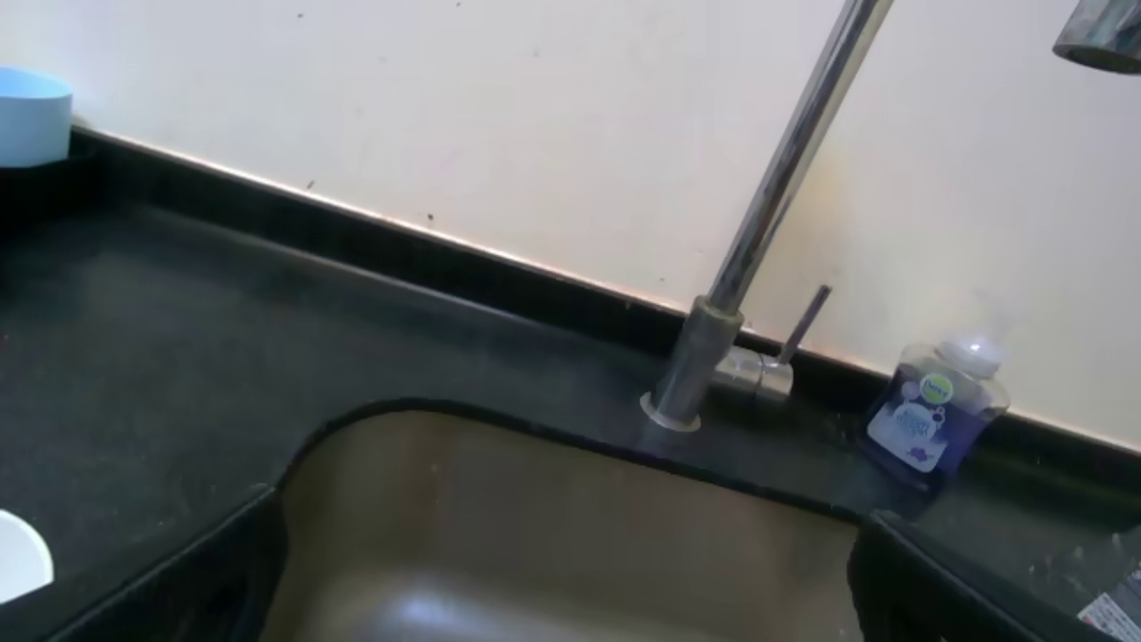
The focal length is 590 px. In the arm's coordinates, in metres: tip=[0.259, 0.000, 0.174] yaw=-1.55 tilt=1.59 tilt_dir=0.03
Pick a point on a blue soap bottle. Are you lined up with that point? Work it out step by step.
Blue soap bottle: at (931, 409)
Going straight down, the gripper lands: below the picture
Error right in the picture ≈ 0.296 m
Error up in the picture ≈ 0.287 m
Picture right, in the arm's axes = (cos(yaw), sin(yaw)) = (cos(-1.55), sin(-1.55)) = (0.021, -1.000)
Picture up, in the arm's axes = (-sin(yaw), cos(yaw)) = (1.000, 0.021)
Move = error right × picture right + error up × picture up = 0.296 × (0.021, -1.000) + 0.287 × (1.000, 0.021) = (0.293, -0.290) m
Goal = tip + move = (0.259, 0.000) + (0.293, -0.290) = (0.552, -0.290) m
Length of the move = √(0.293² + (-0.290)²) = 0.412 m
Lined up (within 0.02 m)? 0.412 ≥ 0.02, so no
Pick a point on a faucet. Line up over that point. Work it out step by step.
Faucet: at (767, 198)
Going straight down, the gripper lands: below the picture
Error right in the picture ≈ 0.113 m
Error up in the picture ≈ 0.279 m
Picture right, in the arm's axes = (cos(yaw), sin(yaw)) = (cos(-1.55), sin(-1.55)) = (0.021, -1.000)
Picture up, in the arm's axes = (-sin(yaw), cos(yaw)) = (1.000, 0.021)
Move = error right × picture right + error up × picture up = 0.113 × (0.021, -1.000) + 0.279 × (1.000, 0.021) = (0.281, -0.107) m
Goal = tip + move = (0.259, 0.000) + (0.281, -0.107) = (0.540, -0.107) m
Length of the move = √(0.281² + (-0.107)²) = 0.301 m
Lined up before moving (within 0.02 m)? 0.301 ≥ 0.02, so no
